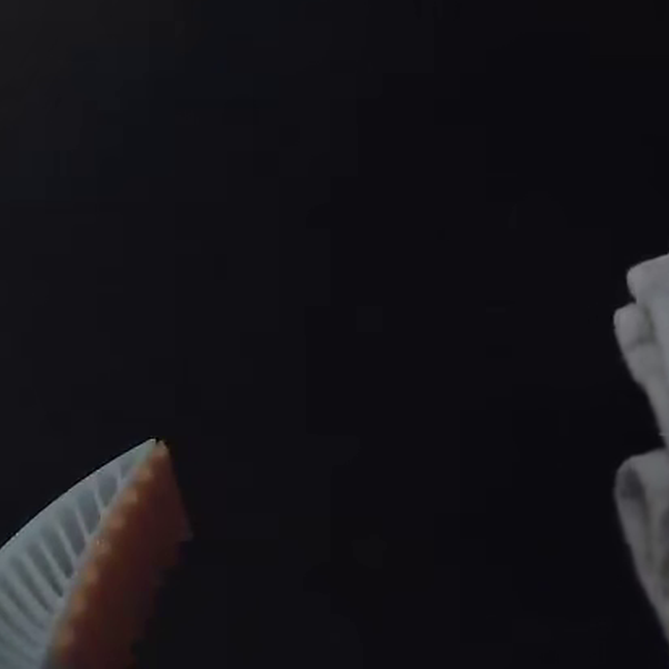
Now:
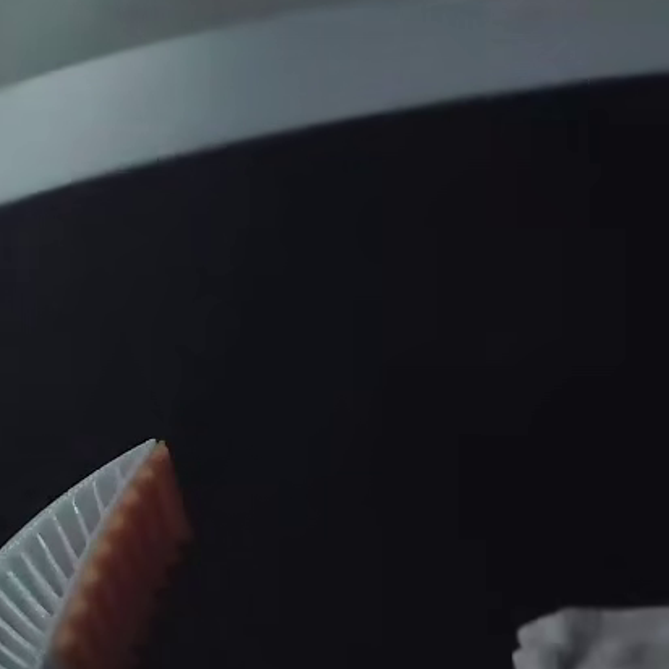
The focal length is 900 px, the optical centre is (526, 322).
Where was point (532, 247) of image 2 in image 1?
out of view
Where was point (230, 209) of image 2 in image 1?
out of view
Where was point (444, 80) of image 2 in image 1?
out of view
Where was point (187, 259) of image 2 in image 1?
out of view
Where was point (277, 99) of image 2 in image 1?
out of view
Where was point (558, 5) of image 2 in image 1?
out of view
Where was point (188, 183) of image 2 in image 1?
out of view
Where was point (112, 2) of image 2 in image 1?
out of view
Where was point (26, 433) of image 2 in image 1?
out of view
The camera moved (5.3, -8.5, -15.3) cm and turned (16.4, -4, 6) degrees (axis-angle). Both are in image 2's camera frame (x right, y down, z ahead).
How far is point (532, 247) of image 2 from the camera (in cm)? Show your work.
In image 1: out of view, so can't triangulate
Depth by eye ≈ 58.5 cm
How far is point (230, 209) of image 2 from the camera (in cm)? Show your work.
In image 1: out of view, so can't triangulate
Depth by eye ≈ 60.6 cm
